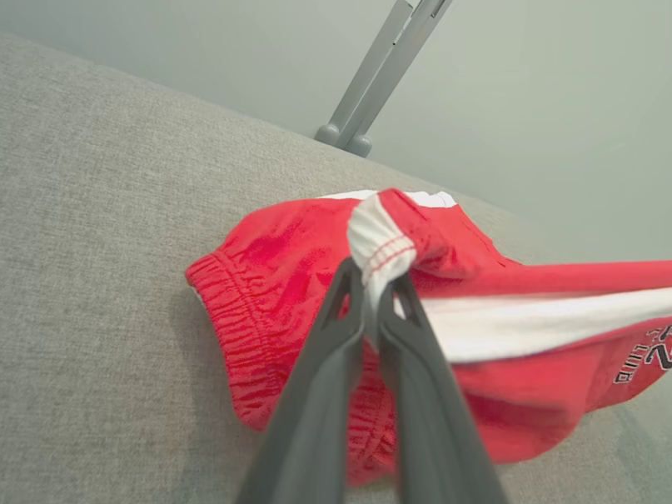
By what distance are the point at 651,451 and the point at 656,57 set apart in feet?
2.30

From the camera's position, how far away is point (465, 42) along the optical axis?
0.65m

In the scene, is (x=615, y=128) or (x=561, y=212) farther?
(x=561, y=212)

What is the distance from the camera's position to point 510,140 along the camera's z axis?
795 mm

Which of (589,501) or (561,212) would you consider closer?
(589,501)

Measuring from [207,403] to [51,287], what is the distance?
0.08 metres

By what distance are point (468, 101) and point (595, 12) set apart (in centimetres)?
23.9

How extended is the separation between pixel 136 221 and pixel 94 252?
2.9cm

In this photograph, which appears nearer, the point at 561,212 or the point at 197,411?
the point at 197,411

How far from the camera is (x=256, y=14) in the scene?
0.56 m

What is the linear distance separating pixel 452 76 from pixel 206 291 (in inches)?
25.89

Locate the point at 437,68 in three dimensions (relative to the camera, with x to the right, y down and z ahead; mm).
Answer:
(175, -313, 675)

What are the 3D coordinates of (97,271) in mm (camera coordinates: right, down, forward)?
(-107, 9, 188)

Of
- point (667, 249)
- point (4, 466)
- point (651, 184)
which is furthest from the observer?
point (667, 249)

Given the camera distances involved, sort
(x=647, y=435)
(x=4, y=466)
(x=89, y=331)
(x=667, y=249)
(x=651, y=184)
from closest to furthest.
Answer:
(x=4, y=466)
(x=89, y=331)
(x=647, y=435)
(x=651, y=184)
(x=667, y=249)

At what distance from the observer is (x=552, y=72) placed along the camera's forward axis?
2.280 feet

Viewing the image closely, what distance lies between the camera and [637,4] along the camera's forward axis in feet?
1.99

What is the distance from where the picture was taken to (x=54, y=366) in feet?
0.51

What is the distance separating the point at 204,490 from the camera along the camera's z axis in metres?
0.15

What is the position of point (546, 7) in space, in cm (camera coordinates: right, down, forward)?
(33.8, -39.2, 61.5)

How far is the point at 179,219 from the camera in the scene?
0.23 meters

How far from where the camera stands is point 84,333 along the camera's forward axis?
16.8 cm

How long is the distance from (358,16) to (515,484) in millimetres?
606
